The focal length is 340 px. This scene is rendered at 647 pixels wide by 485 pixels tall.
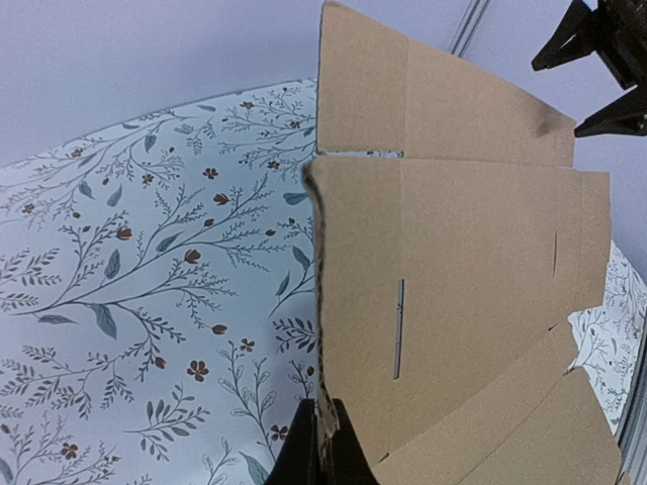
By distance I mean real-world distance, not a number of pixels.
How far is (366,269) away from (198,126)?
13.59 inches

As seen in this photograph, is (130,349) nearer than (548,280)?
Yes

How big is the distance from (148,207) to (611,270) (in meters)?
0.719

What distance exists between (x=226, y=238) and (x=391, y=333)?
0.669ft

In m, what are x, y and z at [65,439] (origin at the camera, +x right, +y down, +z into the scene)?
(-0.194, 0.154, 0.180)

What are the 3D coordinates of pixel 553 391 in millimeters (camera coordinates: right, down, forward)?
(259, 172, 297)

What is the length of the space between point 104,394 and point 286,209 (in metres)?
0.249

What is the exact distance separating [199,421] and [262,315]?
104 millimetres

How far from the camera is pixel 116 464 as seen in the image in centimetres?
18.4

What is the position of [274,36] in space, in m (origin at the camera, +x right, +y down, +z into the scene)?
(-0.065, -0.284, 0.431)

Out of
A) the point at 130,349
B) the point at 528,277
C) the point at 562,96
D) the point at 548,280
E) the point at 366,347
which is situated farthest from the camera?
the point at 562,96

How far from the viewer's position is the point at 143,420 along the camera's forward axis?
0.210 meters

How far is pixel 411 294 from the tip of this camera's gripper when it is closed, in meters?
0.097

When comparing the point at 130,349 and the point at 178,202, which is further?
the point at 178,202

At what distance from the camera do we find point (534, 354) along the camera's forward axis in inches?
11.89

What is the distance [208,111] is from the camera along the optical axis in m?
0.427

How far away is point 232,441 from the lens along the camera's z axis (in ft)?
0.724

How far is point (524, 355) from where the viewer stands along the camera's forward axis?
0.968 feet

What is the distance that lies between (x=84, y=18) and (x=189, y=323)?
32.8cm

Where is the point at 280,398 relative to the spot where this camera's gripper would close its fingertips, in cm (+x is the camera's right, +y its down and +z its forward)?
(-3.2, 7.4, 15.7)

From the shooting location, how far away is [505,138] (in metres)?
0.207

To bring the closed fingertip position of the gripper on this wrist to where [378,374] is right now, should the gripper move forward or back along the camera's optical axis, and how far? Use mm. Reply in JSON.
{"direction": "forward", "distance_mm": 74}

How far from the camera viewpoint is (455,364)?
0.711 ft

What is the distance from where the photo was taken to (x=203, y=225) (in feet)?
1.061

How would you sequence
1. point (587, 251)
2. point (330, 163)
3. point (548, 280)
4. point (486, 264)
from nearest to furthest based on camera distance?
point (330, 163)
point (486, 264)
point (548, 280)
point (587, 251)

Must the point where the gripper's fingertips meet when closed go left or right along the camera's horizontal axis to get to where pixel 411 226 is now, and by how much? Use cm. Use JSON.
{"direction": "right", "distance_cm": 4.5}

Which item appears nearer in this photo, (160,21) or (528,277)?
(528,277)
